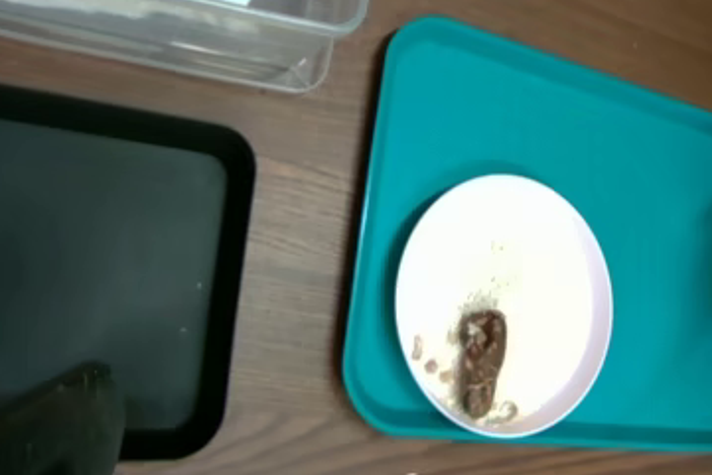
### Robot, how far forward along the tool axis is the round white plate located at column 503, row 253 from your fingertips in centimetres? No need to be exact.
About 33 cm

### What's the distance from the claw tips to the black tray located at column 22, row 217 in centimetres? No need to be exact.
About 35 cm

### Left or right of the gripper: the round white plate located at column 503, row 253?
Right

### Give the lateral move that would center the gripper on the teal tray located at column 492, row 107. In centimetres, please. No need to be exact.
Right 5 cm

### How far in front of the end effector tip, along its axis, is the teal tray located at column 492, row 107 in centimetres? No need to be exact.
About 41 cm

